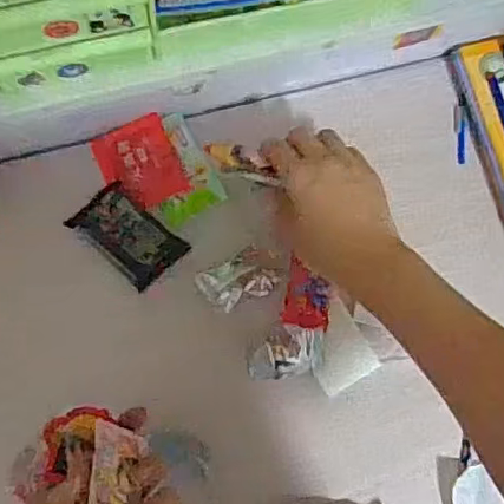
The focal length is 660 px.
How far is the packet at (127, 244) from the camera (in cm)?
52.8
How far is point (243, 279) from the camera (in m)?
0.526
